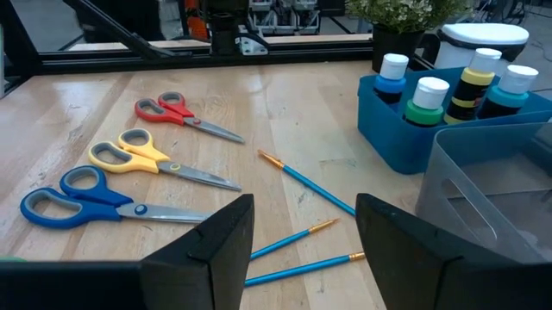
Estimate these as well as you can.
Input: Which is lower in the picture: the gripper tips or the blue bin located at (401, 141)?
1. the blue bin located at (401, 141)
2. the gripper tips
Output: 2
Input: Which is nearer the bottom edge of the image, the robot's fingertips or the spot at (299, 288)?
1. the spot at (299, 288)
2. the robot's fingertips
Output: 1
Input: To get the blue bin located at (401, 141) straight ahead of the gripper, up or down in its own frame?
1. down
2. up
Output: 1
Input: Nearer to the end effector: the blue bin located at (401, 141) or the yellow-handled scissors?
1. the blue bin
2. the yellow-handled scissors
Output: 1
